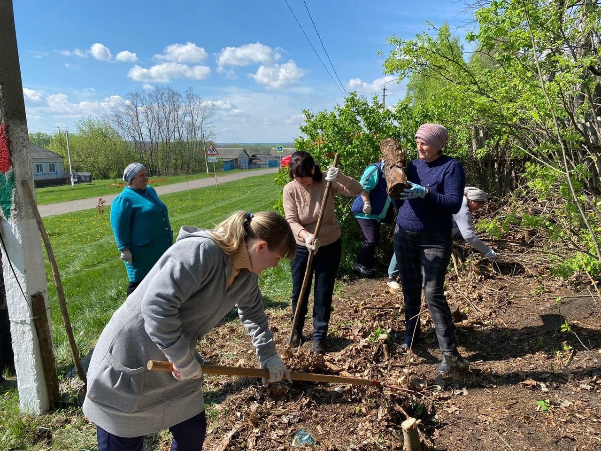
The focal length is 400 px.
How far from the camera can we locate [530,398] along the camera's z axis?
3.02m

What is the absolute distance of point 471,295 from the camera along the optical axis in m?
4.93

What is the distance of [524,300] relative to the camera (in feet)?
15.1

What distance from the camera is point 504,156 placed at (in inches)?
261

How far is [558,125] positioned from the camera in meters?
3.78

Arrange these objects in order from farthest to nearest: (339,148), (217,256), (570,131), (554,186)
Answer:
(339,148), (554,186), (570,131), (217,256)

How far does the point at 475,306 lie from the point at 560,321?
2.85 feet

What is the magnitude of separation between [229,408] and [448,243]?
7.01ft

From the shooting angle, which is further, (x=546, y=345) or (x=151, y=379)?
(x=546, y=345)

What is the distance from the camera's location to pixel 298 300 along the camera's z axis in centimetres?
378

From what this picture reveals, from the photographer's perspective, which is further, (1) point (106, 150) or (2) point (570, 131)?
(1) point (106, 150)

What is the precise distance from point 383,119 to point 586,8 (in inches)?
121

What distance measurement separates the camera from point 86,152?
43188mm

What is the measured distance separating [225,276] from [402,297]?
3.76 metres

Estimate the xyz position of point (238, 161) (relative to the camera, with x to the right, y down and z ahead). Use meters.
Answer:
(-11.53, -11.80, 74.00)

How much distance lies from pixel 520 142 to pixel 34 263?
507cm

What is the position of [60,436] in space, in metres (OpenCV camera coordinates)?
(-1.71, 1.51, 2.85)

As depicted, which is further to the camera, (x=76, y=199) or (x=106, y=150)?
(x=106, y=150)

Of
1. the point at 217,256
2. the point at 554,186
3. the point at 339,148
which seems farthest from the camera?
the point at 339,148

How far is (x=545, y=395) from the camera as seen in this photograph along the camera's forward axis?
9.95 feet

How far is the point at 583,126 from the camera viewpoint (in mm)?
4715

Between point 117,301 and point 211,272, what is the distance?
14.7ft

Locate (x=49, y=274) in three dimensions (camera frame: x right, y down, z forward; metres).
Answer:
(-4.72, 0.91, 7.50)
